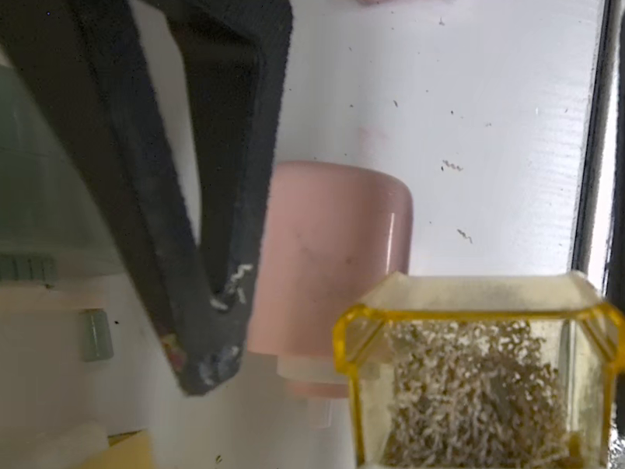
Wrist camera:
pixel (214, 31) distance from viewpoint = 10.4 centimeters.
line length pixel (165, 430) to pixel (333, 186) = 14.5 centimeters.
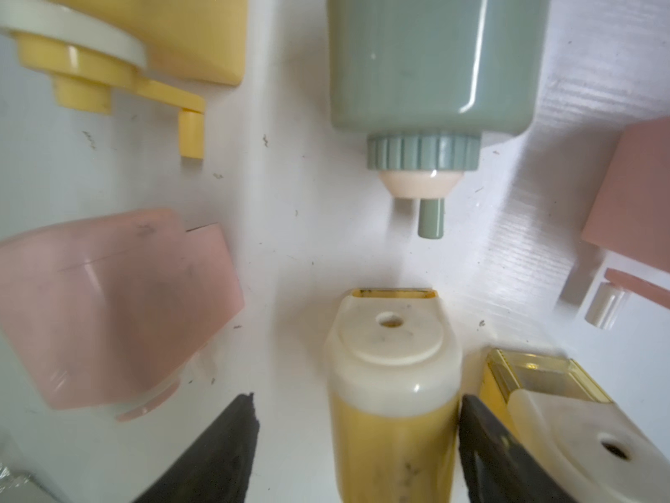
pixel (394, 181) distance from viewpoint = 8.1 centimeters.
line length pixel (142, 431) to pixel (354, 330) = 22.7 centimeters.
